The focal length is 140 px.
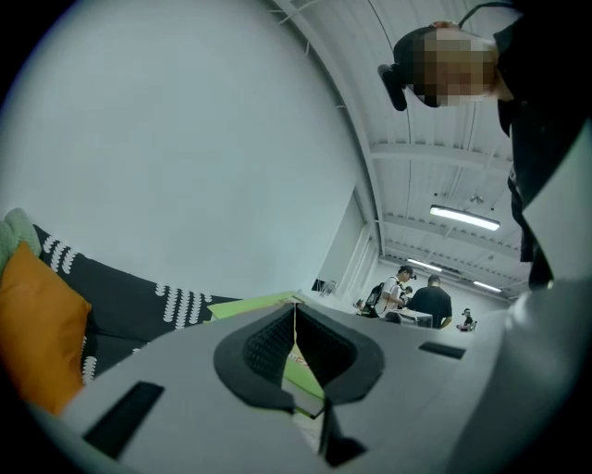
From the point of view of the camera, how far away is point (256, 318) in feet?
0.27

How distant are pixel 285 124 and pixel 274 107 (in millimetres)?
139

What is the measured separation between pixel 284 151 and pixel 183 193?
694 mm

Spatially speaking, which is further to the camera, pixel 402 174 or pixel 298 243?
pixel 402 174

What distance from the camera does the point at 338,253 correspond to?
235.3 cm

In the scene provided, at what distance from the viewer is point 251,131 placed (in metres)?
0.69

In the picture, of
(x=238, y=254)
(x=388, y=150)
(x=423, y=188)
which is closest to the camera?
(x=238, y=254)

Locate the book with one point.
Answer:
[245,305]

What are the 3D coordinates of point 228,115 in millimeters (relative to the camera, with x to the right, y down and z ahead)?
(-363, -654, 566)

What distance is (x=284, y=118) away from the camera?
80.5 centimetres

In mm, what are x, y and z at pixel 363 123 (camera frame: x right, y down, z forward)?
(858, -1437, 1381)

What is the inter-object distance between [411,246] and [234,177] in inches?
190.75

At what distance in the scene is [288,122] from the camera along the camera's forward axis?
0.84 metres

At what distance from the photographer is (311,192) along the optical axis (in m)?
1.20

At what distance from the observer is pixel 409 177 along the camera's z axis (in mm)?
1743

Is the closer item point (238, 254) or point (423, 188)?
point (238, 254)

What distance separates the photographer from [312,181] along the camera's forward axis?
1175 mm

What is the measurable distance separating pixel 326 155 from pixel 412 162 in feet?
4.56
